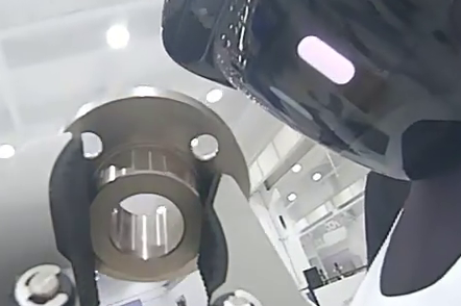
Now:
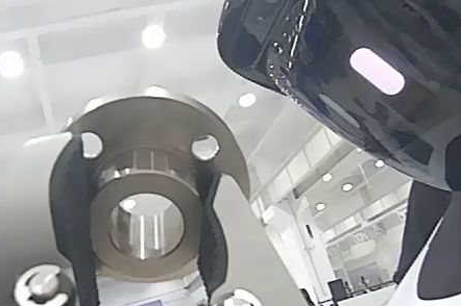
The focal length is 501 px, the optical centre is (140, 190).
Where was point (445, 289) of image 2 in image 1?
[408, 284]
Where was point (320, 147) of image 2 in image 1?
[288, 139]
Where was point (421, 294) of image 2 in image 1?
[384, 290]
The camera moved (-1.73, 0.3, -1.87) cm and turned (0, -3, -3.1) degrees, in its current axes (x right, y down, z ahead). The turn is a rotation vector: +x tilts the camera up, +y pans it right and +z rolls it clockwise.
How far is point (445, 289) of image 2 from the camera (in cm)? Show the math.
Match in image 1: (408, 284)
Lens distortion: too large to triangulate
Depth by eye ≈ 29.6 cm
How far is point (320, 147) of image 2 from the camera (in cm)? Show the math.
Match in image 1: (288, 139)
Lens distortion: small
Without the rotation = (288, 139) rotated by (0, 3, 3.1) degrees = (320, 147)
Shift in x = 320 - 320 = 0 px, too small to triangulate
Depth by eye ≈ 861.7 cm
